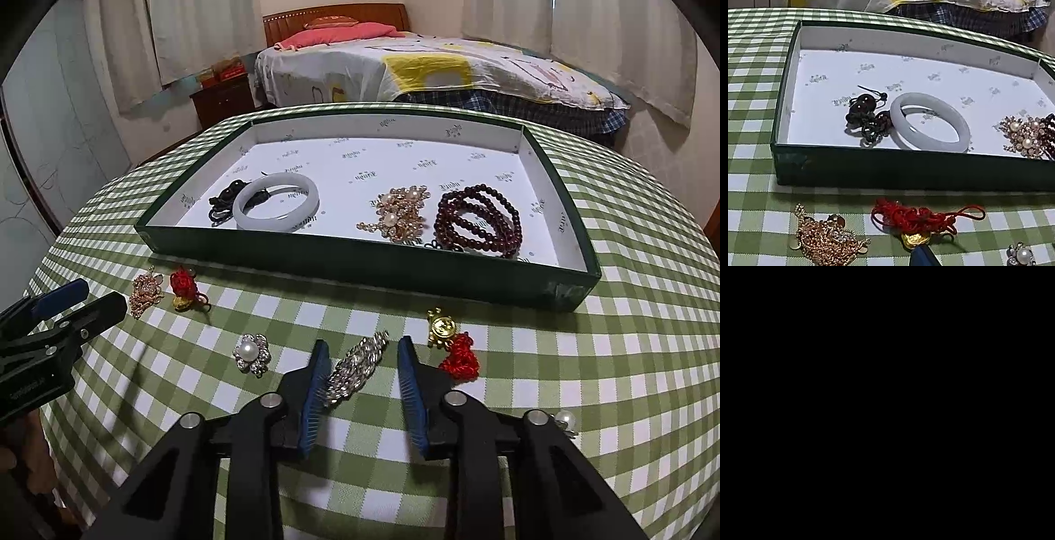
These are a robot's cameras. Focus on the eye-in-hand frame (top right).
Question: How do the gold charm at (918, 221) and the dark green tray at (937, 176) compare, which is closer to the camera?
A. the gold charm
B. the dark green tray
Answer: A.

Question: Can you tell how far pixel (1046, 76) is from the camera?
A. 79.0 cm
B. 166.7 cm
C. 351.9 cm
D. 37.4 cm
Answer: D.

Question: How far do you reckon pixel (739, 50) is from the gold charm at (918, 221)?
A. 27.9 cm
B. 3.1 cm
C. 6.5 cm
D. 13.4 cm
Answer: A.

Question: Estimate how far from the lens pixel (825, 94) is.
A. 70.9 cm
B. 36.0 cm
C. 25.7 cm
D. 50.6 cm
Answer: C.

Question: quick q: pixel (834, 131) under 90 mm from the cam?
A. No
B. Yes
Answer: A.

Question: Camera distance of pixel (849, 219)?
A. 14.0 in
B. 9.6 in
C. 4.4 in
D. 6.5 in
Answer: D.

